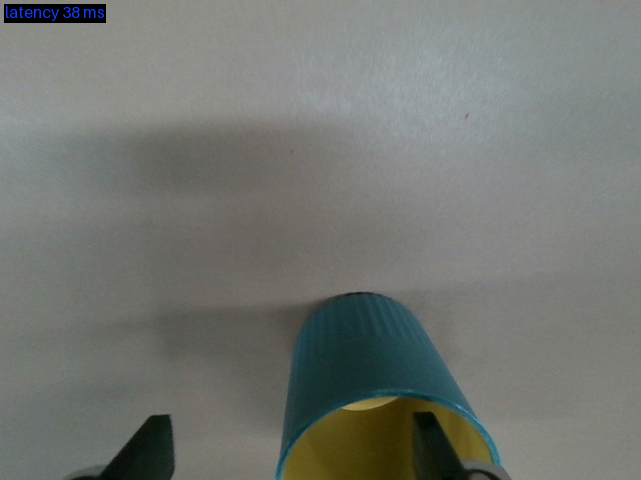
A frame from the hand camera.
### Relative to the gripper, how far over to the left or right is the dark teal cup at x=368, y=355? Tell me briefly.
0.030 metres to the right, approximately.

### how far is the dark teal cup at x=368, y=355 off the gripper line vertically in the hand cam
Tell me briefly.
That's 0.024 metres up, gripper frame.

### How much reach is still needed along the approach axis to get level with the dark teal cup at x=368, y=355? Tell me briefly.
Still 0.009 metres.

